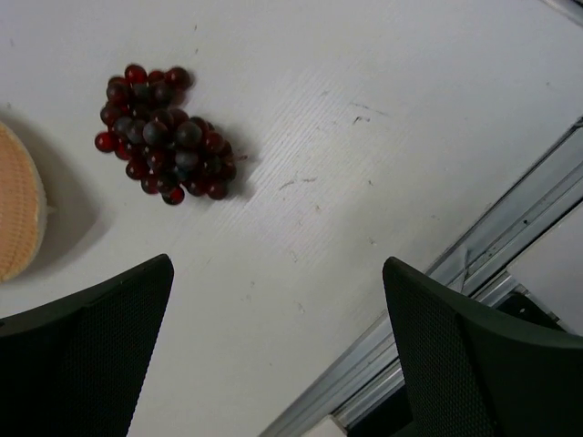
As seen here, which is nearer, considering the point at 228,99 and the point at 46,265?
the point at 228,99

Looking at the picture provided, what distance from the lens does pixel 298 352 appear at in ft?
1.106

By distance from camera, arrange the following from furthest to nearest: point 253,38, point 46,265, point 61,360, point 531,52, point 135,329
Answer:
point 46,265, point 253,38, point 531,52, point 135,329, point 61,360

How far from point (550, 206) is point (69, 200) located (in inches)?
18.40

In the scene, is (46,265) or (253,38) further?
(46,265)

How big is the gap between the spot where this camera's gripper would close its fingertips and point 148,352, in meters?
0.059

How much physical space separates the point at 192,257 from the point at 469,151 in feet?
0.885

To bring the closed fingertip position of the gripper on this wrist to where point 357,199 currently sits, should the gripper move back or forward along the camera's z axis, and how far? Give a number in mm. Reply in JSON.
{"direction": "forward", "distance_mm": 158}

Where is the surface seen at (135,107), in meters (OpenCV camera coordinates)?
(-0.142, -0.105, 0.321)

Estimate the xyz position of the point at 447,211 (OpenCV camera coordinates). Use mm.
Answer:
(126, -10, 287)

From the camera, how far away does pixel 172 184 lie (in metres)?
0.308

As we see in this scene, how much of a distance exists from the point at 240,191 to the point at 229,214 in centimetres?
2.5

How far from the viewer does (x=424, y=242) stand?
11.58 inches

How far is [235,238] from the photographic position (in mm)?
345

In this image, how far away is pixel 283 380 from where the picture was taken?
34.4 cm

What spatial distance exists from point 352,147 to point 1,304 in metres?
0.479

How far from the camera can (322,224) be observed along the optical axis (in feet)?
1.044

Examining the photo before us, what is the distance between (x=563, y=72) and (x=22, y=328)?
339 millimetres

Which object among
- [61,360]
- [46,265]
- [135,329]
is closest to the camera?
[61,360]

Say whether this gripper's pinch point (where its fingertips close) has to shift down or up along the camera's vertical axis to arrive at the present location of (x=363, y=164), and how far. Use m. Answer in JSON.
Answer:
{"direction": "up", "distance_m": 0.067}

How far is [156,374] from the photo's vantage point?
389 millimetres

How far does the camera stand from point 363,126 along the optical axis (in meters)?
0.300

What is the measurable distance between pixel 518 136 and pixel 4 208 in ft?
1.686

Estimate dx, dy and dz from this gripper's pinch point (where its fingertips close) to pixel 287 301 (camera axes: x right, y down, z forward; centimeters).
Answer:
(0.2, 5.7, 18.6)

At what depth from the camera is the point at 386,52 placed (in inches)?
11.37

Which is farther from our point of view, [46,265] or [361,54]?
[46,265]

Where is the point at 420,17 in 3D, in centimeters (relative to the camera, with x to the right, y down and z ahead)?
(10.2, -16.3, 27.9)
